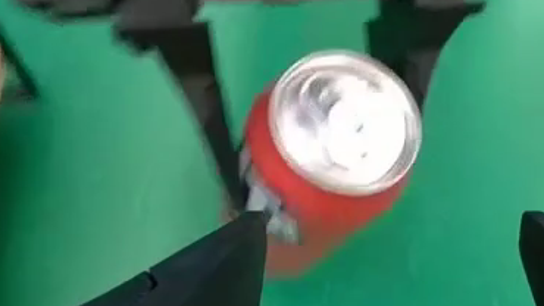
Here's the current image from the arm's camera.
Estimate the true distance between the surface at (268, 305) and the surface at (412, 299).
about 0.091 m

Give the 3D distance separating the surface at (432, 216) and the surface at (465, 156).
about 0.061 m

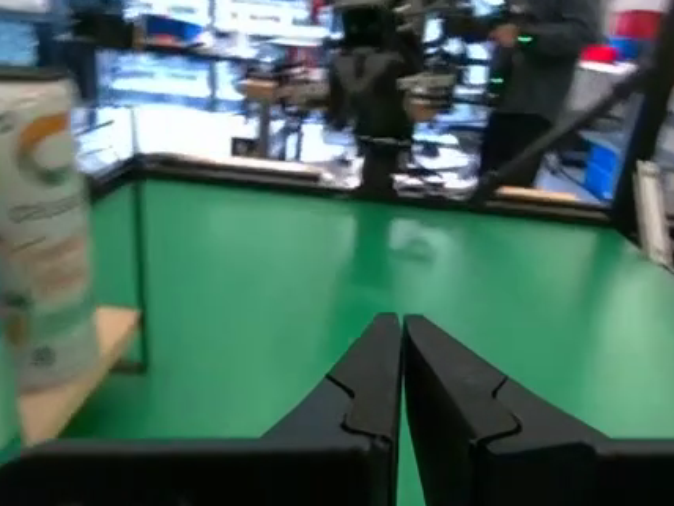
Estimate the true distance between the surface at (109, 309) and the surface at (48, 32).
about 3.878 m

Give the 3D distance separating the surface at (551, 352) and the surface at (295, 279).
about 0.247 m

